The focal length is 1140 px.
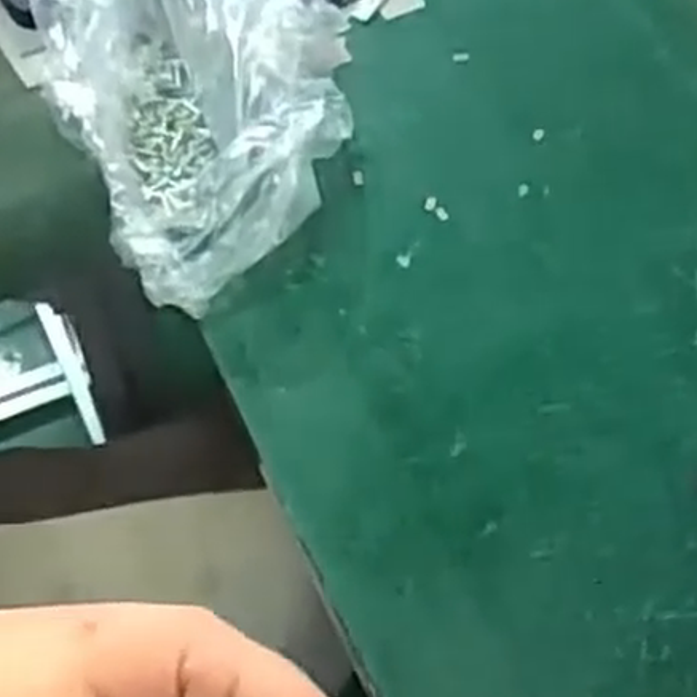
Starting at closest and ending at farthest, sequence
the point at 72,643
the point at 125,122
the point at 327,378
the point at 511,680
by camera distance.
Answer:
the point at 72,643, the point at 511,680, the point at 327,378, the point at 125,122

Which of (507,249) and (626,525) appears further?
(507,249)

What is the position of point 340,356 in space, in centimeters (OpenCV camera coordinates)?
(-0.3, 0.3, 43.0)

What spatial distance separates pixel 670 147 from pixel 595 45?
0.068 meters

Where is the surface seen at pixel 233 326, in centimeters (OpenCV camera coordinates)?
(-4.3, -0.8, 43.5)

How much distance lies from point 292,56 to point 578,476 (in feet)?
0.658

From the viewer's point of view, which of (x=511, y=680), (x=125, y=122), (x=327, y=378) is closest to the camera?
(x=511, y=680)

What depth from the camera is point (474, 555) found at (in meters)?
0.386

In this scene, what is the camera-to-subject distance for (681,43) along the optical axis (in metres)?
0.520

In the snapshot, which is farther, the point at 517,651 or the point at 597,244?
the point at 597,244

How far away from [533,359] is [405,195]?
0.303 feet

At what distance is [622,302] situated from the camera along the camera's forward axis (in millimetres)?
442

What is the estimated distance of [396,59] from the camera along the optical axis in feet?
1.712

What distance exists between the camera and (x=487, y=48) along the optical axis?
527 millimetres

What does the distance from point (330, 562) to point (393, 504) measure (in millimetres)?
30

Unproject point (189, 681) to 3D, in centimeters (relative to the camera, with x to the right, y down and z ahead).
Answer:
(-3.6, 7.6, 26.2)

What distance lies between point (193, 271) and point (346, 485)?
99mm

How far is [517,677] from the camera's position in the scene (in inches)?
14.18

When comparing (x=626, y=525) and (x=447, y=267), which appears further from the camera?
(x=447, y=267)

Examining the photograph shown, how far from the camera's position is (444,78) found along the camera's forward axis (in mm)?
516

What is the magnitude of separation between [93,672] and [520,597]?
0.165 meters

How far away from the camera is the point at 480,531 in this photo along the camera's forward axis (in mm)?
390

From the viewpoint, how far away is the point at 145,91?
1.590 ft
